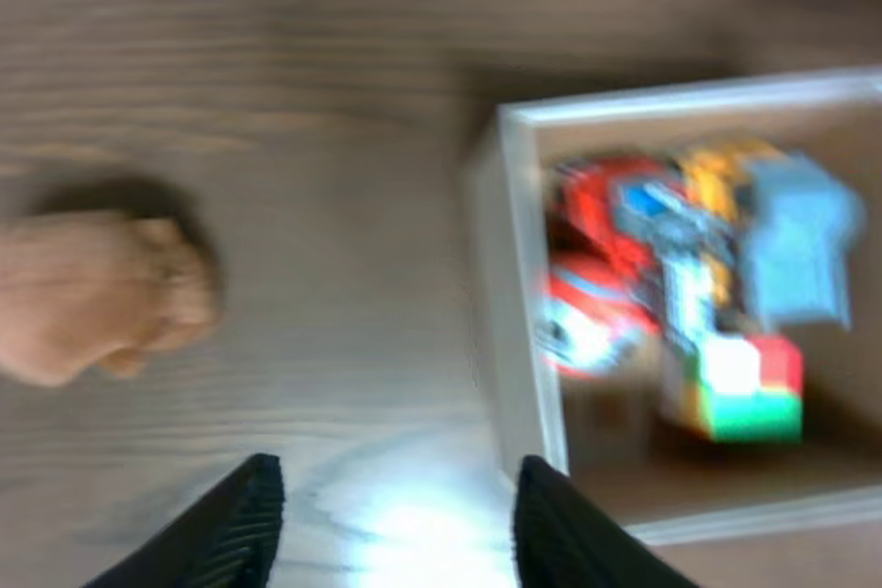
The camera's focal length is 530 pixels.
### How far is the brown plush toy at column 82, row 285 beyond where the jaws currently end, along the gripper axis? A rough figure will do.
14 centimetres

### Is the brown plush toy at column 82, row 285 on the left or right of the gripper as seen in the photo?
Left

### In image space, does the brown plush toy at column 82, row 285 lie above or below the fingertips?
Above

